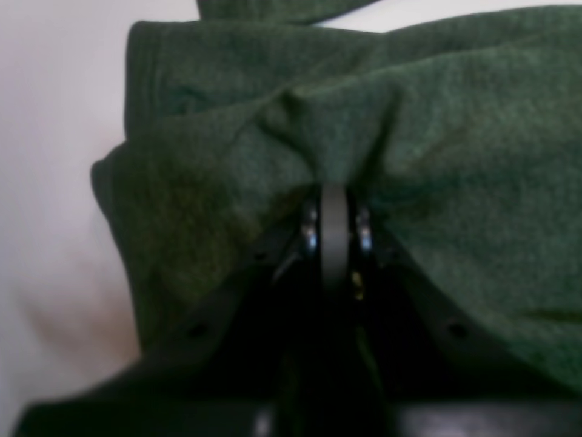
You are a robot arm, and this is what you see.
### At what distance from the camera does the surface at (x=508, y=172) appear? A rough figure will do. Don't use digits.
eleven centimetres

### The surface at (x=79, y=149) is how far from the camera? A rough figure will do. Don't use digits.
twenty-two centimetres

### what is distance of the surface at (x=58, y=156) to the camera
A rough figure will do. Don't use digits.
twenty-three centimetres

### Judging from the image, how far is the surface at (x=551, y=54) from the surface at (x=58, y=156)? A rough figure will do. Don't use digits.
twenty-seven centimetres

### Seen from the camera, which is farther off, the surface at (x=551, y=54) or the surface at (x=18, y=306)?
the surface at (x=18, y=306)

### depth of the surface at (x=260, y=162)
A rough figure will do. Don't use digits.
fourteen centimetres

### Please report the distance between the lens and the surface at (x=293, y=185). A rough figure will do. Don't use digits.
fourteen centimetres

